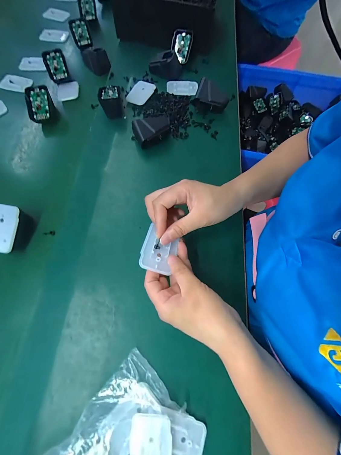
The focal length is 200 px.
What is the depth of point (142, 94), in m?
0.424
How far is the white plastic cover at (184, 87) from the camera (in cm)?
45.1
